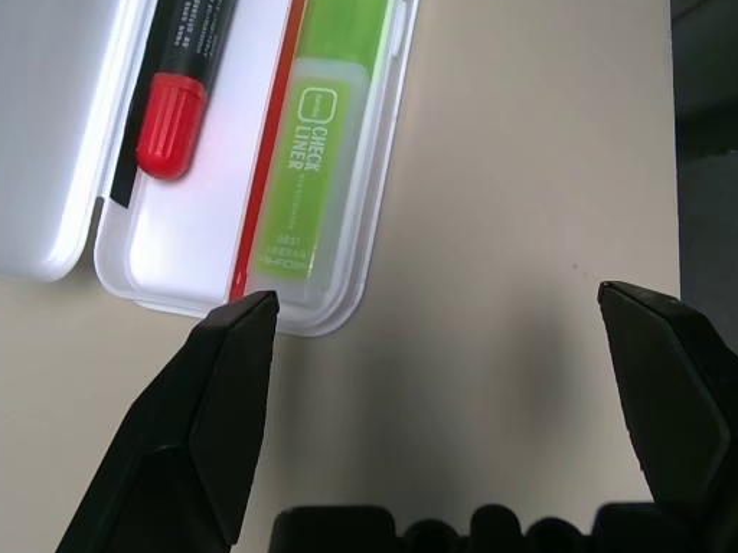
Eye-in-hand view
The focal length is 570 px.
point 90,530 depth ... 6.8 centimetres.
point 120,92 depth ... 18.9 centimetres.
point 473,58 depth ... 18.9 centimetres.
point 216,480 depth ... 8.8 centimetres.
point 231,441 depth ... 9.5 centimetres.
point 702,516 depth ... 7.6 centimetres.
